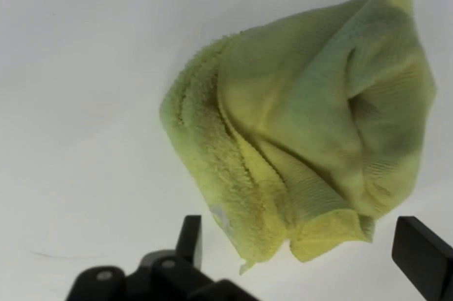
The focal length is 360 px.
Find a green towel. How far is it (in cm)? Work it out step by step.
Location: (296, 106)
Endpoints: (273, 22), (343, 241)
Size in the image = sqrt((343 - 273)^2 + (241 - 22)^2) = 230 px
Real size: about 13.0 cm
Depth = focal length * real size / size in the image = 360 * 13.0 / 230 = 20.3 cm
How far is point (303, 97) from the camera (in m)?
0.189
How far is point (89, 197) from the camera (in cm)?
27.4
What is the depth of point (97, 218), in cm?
27.9
